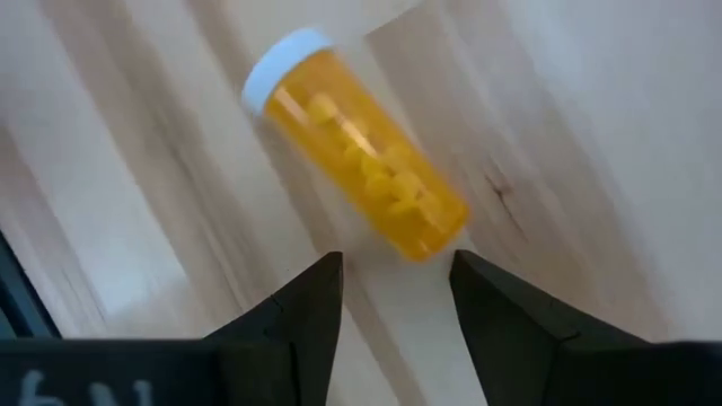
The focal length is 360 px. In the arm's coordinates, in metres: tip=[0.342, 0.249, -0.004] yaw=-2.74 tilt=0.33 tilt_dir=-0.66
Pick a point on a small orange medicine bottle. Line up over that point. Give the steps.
Small orange medicine bottle: at (385, 190)
Going straight down, the gripper lands at: (401, 265)
Gap right in the picture ≈ -0.003 m
Gap up in the picture ≈ 0.023 m
Picture right, in the arm's axes = (cos(yaw), sin(yaw)) = (cos(-2.74), sin(-2.74)) = (-0.920, -0.391)
Picture up, in the arm's axes = (-sin(yaw), cos(yaw)) = (0.391, -0.920)
Move = gap right · picture right + gap up · picture up = -0.003 · (-0.920, -0.391) + 0.023 · (0.391, -0.920) = (0.012, -0.020) m
Target = tip + move = (0.342, 0.249) + (0.012, -0.020) = (0.354, 0.229) m
Distance to move = √(0.012² + (-0.020)²) = 0.023 m
Lined up already (within 0.02 m)? 0.023 ≥ 0.02, so no
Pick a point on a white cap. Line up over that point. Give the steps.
White cap: at (307, 41)
Going straight down, the gripper lands at: (401, 265)
Gap right in the picture ≈ -0.026 m
Gap up in the picture ≈ 0.064 m
Picture right, in the arm's axes = (cos(yaw), sin(yaw)) = (cos(-2.74), sin(-2.74)) = (-0.920, -0.391)
Picture up, in the arm's axes = (-sin(yaw), cos(yaw)) = (0.391, -0.920)
Move = gap right · picture right + gap up · picture up = -0.026 · (-0.920, -0.391) + 0.064 · (0.391, -0.920) = (0.049, -0.049) m
Target = tip + move = (0.342, 0.249) + (0.049, -0.049) = (0.391, 0.200) m
Distance to move = √(0.049² + (-0.049)²) = 0.069 m
Lined up already (within 0.02 m)? 0.069 ≥ 0.02, so no
